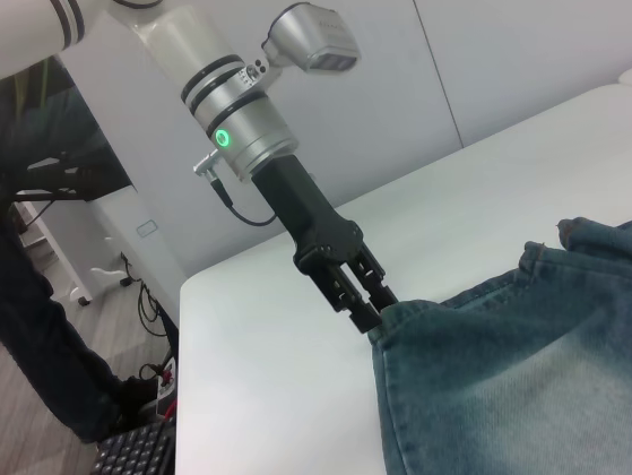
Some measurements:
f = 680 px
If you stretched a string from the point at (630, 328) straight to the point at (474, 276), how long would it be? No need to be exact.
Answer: 16 cm
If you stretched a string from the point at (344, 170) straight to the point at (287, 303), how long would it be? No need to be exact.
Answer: 25 cm
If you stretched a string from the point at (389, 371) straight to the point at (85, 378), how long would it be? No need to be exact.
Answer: 126 cm
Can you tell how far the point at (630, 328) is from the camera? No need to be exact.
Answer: 44 cm
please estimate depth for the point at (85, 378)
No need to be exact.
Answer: 159 cm
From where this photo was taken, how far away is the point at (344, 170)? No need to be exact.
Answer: 88 cm
